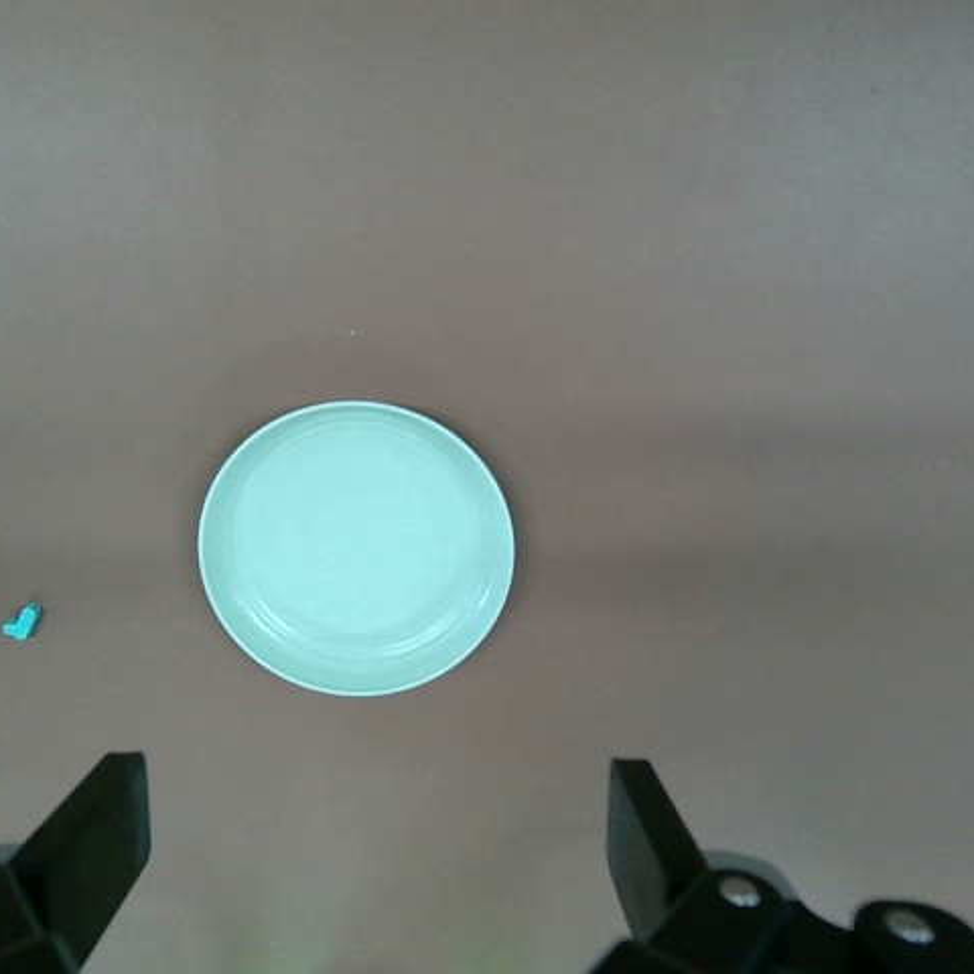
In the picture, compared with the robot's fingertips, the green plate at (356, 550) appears higher.
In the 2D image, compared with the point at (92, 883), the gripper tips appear higher.
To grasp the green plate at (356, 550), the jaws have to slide left.
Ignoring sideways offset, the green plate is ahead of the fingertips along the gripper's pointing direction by 35.1 cm.
